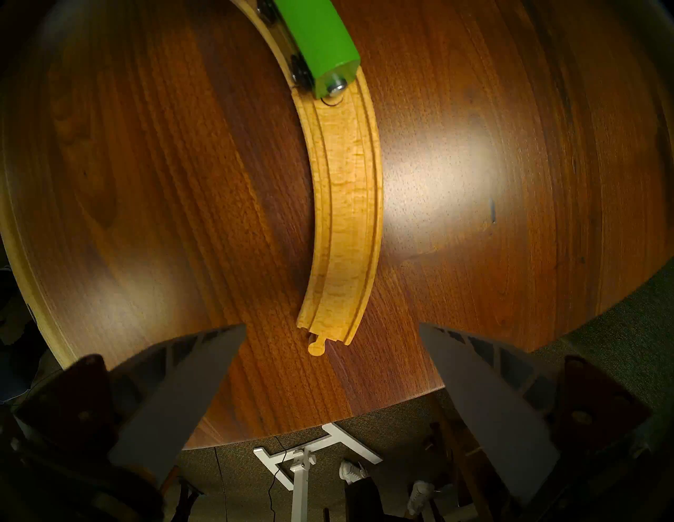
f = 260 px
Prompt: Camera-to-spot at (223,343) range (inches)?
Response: Its depth is about 4 inches.

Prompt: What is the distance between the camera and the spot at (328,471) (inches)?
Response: The depth is 53 inches.

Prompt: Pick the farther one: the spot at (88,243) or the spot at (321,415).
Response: The spot at (321,415) is the more distant one.

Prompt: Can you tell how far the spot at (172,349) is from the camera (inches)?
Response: I'd estimate 3 inches.

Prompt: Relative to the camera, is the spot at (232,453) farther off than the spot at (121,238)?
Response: Yes

